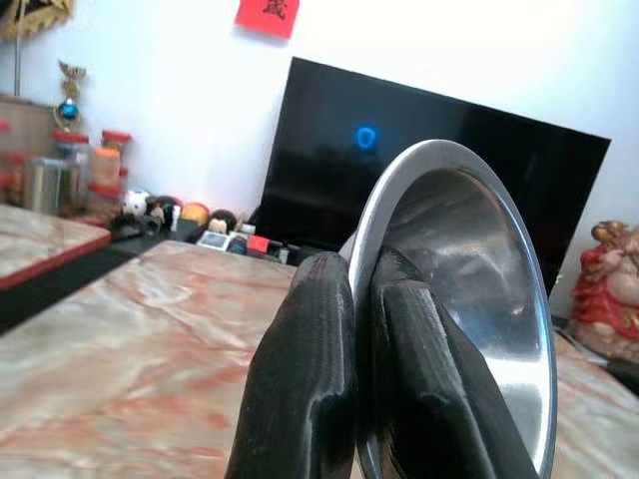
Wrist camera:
Of the spot at (482, 380) and the spot at (68, 357), the more remote from the camera is the spot at (68, 357).
The spot at (153, 287) lies at roughly 0.642 meters from the camera.
The vector from the spot at (375, 451) to the spot at (482, 380) has a length of 0.025 meters.
The spot at (379, 198) sits 0.094 meters from the camera.
The distance from the camera to the spot at (126, 321) is 0.525 meters.
The camera sees the spot at (479, 335) at a depth of 0.174 meters.
In this image, the depth of the spot at (375, 451) is roughly 0.073 meters.
